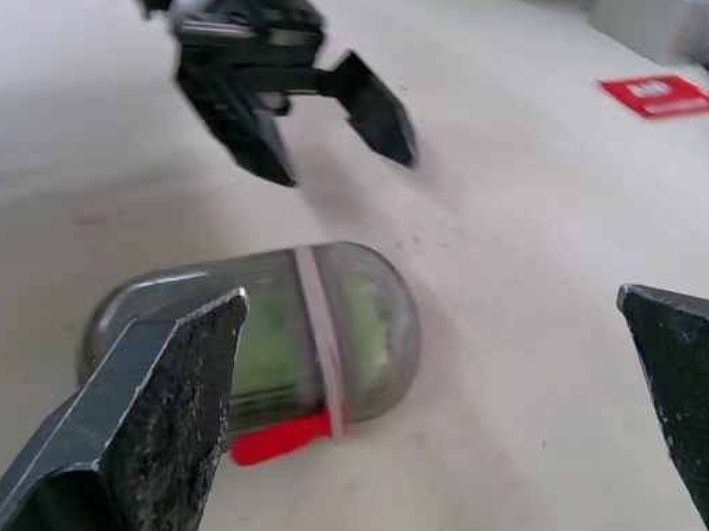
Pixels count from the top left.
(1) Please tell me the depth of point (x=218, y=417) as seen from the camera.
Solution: approximately 8.8 cm
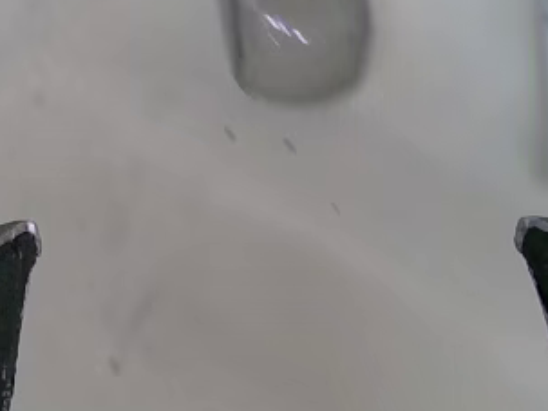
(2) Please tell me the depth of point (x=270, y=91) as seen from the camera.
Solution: approximately 21.8 cm
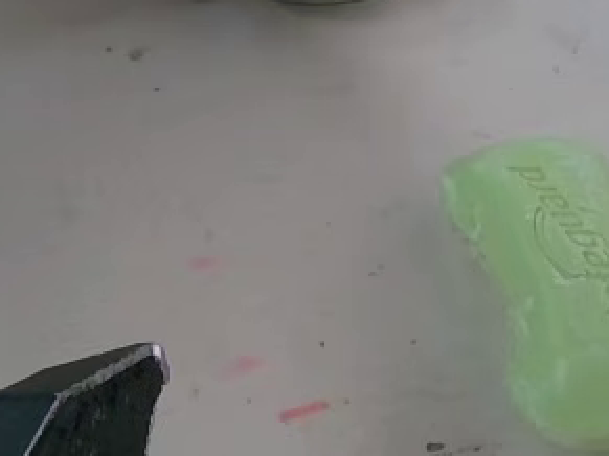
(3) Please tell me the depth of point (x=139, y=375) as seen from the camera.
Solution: approximately 9.6 cm
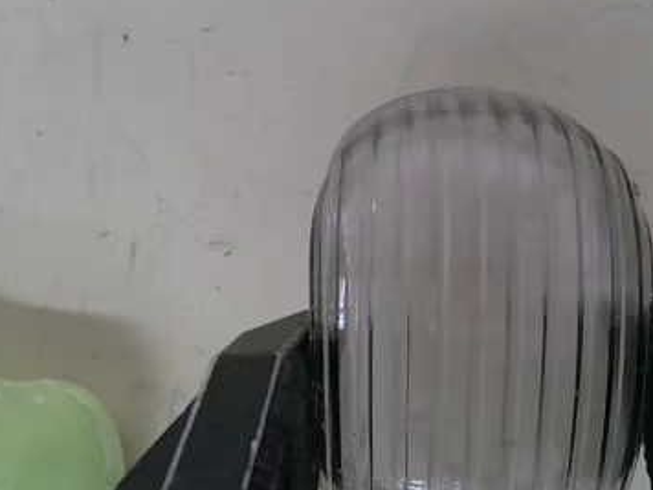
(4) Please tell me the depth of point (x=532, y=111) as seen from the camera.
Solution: approximately 9.2 cm
